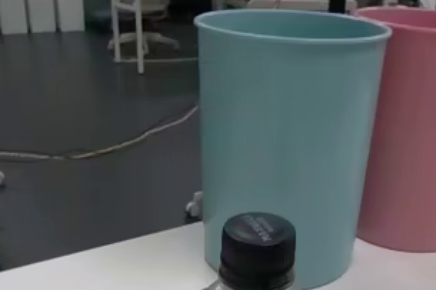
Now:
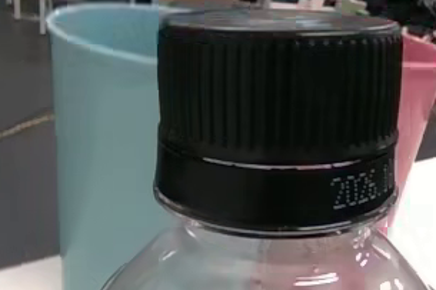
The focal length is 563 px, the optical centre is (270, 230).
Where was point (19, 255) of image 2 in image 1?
hidden
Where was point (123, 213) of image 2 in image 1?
[258, 165]
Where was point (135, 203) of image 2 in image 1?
[267, 156]
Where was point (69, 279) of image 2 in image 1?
[212, 229]
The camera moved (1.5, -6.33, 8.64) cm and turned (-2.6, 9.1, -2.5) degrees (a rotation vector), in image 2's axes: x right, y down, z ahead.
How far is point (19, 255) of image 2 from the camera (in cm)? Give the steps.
In image 1: hidden, so can't triangulate
Depth ≈ 187.1 cm
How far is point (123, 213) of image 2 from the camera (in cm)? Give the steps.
In image 1: (258, 165)
Lens distortion: small
With the camera's turn undone = (258, 165) rotated by (2.6, -9.1, 2.5) degrees = (171, 135)
Disparity in y = 135 - 213 = -78 px
Pixels from centre = 135 - 230 = -95 px
Depth = (focal length * move down - pixels from centre * move ahead) / disparity = (563 * (-6.33) - (-95) * 8.64) / (-78) = (-3563.79 - (-820.8)) / (-78) = -2742.99 / (-78) = 35.2 cm
